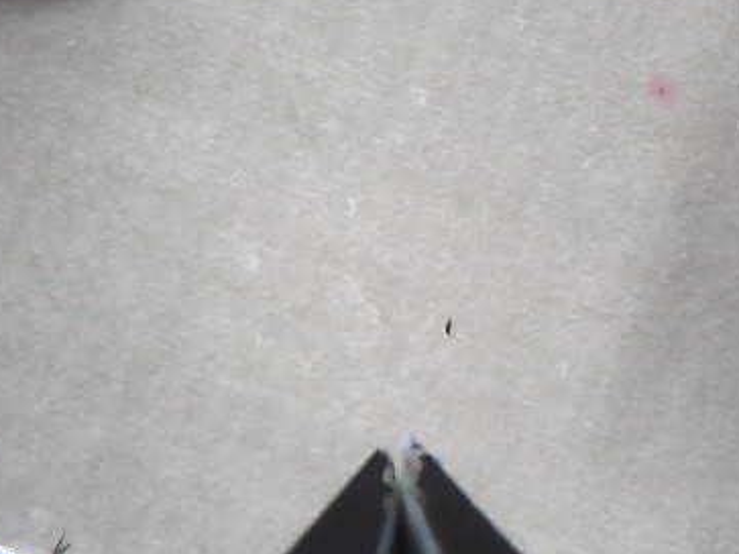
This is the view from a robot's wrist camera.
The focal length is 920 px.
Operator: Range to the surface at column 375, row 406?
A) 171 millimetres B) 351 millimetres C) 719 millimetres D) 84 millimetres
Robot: B) 351 millimetres
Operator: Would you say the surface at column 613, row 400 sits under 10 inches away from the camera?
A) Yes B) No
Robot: B) No
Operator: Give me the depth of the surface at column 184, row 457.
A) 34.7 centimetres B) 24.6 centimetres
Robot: A) 34.7 centimetres
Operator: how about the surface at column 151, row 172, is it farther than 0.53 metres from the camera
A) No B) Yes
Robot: A) No
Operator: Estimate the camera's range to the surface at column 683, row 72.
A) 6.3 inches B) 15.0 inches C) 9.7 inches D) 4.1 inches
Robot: B) 15.0 inches
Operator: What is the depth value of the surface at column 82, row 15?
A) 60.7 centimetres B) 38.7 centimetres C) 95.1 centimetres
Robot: B) 38.7 centimetres
